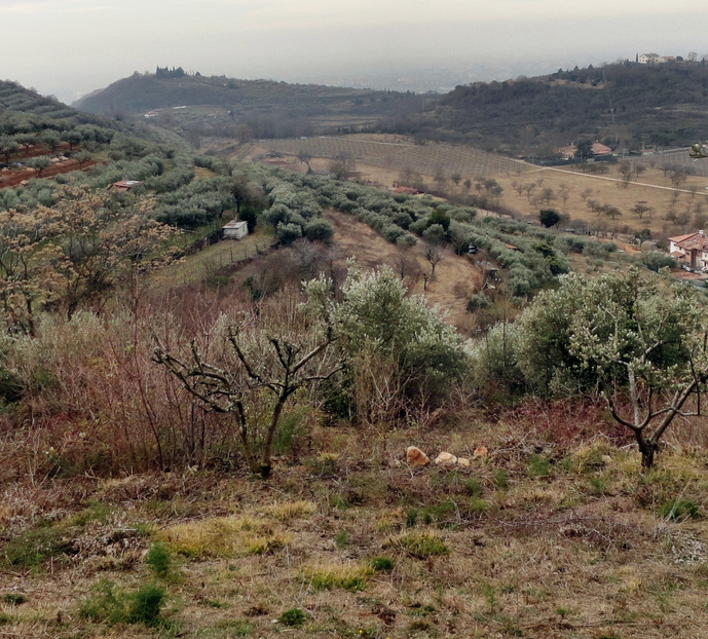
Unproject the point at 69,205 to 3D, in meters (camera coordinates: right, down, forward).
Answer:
(-9.80, -3.96, 23.49)

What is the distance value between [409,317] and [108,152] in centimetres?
4070

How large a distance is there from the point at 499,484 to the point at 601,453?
1.83 metres

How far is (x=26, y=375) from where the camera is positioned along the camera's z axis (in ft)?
41.1

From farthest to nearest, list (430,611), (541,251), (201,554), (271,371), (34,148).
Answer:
(34,148) → (541,251) → (271,371) → (201,554) → (430,611)

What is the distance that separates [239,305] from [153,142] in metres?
51.6

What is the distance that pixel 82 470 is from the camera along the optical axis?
30.7 ft

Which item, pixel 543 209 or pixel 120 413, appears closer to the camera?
pixel 120 413

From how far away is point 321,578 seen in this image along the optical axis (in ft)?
19.9

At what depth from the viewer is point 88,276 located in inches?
849

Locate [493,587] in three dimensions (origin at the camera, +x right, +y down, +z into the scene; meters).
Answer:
(1.22, 2.31, 5.80)

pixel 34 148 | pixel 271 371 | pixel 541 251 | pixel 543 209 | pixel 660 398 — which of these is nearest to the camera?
pixel 271 371

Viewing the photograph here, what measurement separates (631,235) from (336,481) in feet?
160

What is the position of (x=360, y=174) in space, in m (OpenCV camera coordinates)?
(0.79, -15.90, 72.18)

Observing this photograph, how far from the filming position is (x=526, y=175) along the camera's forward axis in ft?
243

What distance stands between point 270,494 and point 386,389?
4564mm

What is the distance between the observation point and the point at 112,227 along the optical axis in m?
23.8

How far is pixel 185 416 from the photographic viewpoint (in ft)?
31.7

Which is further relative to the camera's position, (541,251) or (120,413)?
(541,251)

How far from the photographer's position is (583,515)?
7.39m

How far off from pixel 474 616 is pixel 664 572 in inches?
77.6

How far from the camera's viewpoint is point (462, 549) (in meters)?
6.71

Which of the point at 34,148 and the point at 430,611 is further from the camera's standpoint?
the point at 34,148
